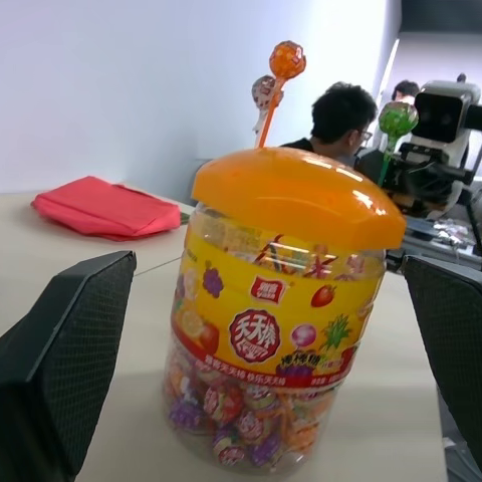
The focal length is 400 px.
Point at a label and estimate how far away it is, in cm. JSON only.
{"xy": [265, 326], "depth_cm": 20.9}
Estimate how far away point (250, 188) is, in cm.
20.8
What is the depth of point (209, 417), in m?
0.246
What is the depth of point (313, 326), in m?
0.210
